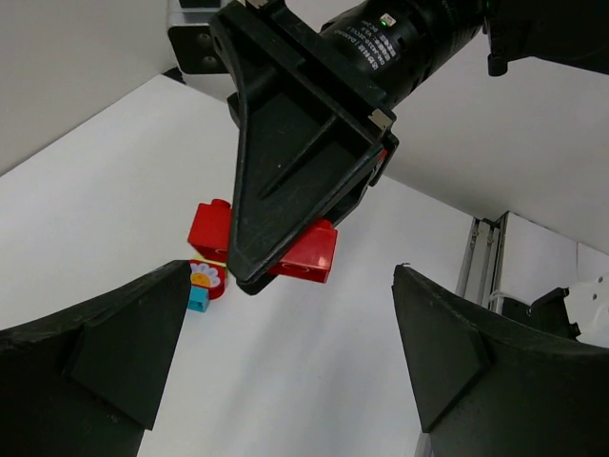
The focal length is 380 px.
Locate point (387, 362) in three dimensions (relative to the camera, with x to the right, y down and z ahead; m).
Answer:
(0.111, 0.173, 0.495)

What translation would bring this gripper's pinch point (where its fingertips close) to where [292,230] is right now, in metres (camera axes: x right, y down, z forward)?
(0.001, -0.017, 0.005)

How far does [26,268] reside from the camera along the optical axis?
1.595 feet

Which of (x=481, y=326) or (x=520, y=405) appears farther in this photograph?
(x=481, y=326)

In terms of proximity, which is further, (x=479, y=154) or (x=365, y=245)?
(x=479, y=154)

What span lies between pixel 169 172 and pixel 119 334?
0.576m

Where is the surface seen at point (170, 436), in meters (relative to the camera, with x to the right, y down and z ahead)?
(-0.145, 0.222, 0.402)

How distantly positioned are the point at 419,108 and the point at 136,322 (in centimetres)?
63.1

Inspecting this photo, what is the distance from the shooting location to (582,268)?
64.4 cm

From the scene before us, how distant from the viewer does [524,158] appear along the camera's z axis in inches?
24.27

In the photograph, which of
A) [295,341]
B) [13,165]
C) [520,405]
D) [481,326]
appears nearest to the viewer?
[520,405]

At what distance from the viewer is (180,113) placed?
0.724 m

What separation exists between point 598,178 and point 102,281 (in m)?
0.756

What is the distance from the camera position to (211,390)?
0.436 m

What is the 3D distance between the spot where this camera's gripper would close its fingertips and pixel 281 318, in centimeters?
37.1

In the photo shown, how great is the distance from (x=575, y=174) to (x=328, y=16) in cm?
47.3

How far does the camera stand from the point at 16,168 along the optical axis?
0.579 metres

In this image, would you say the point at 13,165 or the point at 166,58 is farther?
the point at 166,58

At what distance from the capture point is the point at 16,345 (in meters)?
0.066

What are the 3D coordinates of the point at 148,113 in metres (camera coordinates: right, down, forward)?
(-0.297, -0.225, 0.708)

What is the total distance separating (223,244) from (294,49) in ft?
0.312

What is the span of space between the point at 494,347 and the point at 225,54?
16.1 centimetres

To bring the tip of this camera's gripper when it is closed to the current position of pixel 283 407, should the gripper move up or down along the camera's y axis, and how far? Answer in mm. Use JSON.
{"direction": "down", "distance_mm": 190}

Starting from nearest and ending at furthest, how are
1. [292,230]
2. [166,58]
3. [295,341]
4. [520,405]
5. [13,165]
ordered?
[520,405], [292,230], [295,341], [13,165], [166,58]

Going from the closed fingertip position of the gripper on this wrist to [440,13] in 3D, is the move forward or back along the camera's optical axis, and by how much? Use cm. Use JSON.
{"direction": "forward", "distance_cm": 4.2}

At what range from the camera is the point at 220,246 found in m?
0.160

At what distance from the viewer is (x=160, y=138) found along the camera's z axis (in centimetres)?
67.3
